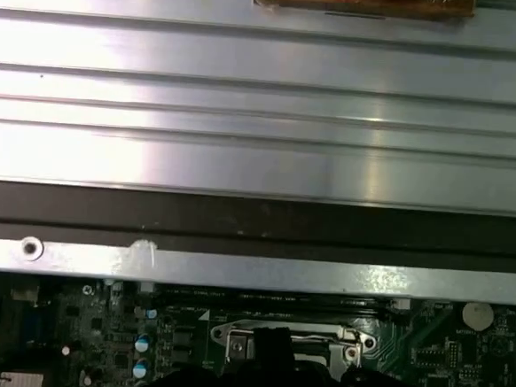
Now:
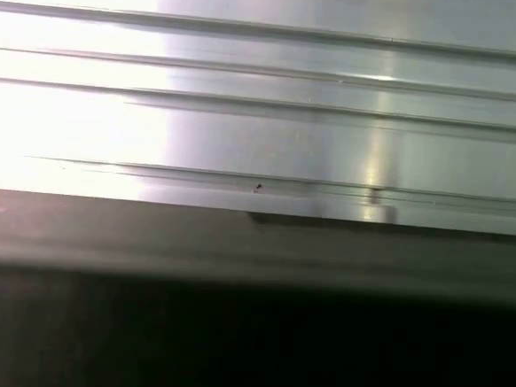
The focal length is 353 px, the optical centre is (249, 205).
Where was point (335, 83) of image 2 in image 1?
[353, 125]
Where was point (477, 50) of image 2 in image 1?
[455, 99]
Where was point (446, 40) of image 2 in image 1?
[432, 92]
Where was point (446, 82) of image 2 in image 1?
[434, 122]
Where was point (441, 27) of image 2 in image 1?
[428, 82]
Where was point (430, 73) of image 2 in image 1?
[422, 116]
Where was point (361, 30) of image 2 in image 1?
[370, 86]
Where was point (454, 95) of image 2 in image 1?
[440, 131]
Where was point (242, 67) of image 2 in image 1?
[284, 115]
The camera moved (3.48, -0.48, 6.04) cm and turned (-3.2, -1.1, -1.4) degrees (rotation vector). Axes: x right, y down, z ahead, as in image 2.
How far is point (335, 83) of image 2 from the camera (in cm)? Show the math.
Same point in image 1: (353, 125)
Lens distortion: small
With the camera's turn undone = (353, 125) rotated by (3.2, 1.1, 1.4) degrees = (364, 106)
Parallax in x = 364 - 335 = 29 px
Pixels from centre = 364 - 249 = 115 px
Depth = (focal length · move right - pixels from centre · move ahead) / parallax = (353 · 3.48 - 115 · 6.04) / 29 = (1228.44 - 694.6) / 29 = 533.84 / 29 = 18.4 cm
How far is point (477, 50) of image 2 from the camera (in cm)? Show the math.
Same point in image 1: (455, 99)
Lens distortion: small
With the camera's turn undone = (455, 99) rotated by (3.2, 1.1, 1.4) degrees = (471, 81)
Parallax in y = 81 - 50 = 31 px
Pixels from centre = 81 - 205 = -124 px
Depth = (focal length · move down - pixels from centre · move ahead) / parallax = (353 · (-0.48) - (-124) · 6.04) / 31 = (-169.44 - (-748.96)) / 31 = 579.52 / 31 = 18.7 cm
